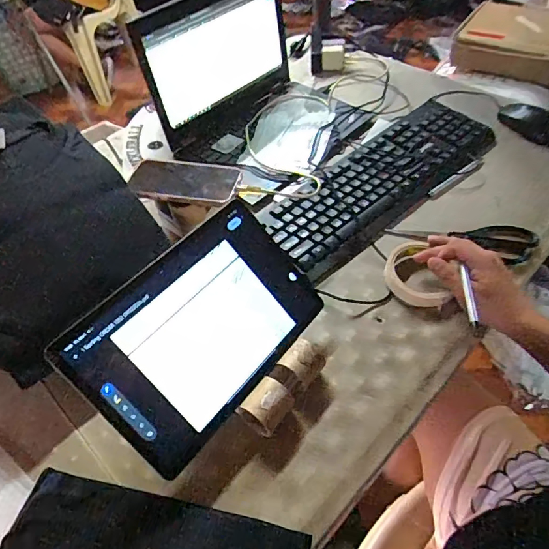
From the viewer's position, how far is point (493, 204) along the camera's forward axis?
65.7 centimetres

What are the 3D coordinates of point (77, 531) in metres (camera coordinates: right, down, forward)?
(-0.182, 0.237, 0.401)

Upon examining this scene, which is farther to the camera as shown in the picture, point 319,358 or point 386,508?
point 386,508

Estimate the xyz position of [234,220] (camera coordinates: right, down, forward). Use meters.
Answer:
(-0.045, -0.060, 0.485)

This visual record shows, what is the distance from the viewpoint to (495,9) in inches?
41.59

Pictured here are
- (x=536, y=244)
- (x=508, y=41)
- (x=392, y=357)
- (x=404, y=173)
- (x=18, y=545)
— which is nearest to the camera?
(x=18, y=545)

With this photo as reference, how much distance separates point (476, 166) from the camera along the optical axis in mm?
696

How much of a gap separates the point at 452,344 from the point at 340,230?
216 millimetres

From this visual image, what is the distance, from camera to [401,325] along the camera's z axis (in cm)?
53.2

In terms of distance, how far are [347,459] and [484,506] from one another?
260 mm

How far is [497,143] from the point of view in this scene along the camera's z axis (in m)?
0.731

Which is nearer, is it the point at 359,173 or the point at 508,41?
the point at 359,173

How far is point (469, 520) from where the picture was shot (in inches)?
21.88

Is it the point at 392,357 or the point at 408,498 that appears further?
the point at 408,498

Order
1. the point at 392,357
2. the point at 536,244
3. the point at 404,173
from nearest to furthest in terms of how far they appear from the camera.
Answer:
the point at 392,357 < the point at 536,244 < the point at 404,173

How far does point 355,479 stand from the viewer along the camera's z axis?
42.5 centimetres

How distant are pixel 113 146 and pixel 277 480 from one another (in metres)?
0.695

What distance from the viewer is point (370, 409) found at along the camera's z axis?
1.541ft

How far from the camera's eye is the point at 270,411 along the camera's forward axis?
0.433 meters

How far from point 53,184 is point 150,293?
0.214m

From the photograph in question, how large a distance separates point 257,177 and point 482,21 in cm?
71.0

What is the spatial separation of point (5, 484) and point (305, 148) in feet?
2.066

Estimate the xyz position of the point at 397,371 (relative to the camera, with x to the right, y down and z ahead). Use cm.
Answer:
(14.0, 11.1, 49.4)
